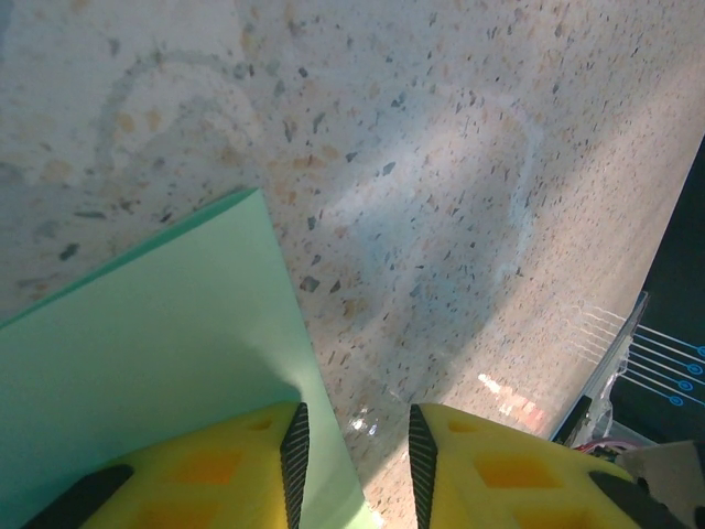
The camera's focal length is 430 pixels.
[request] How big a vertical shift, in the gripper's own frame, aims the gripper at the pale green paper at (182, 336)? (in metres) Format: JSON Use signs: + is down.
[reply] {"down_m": -0.03}
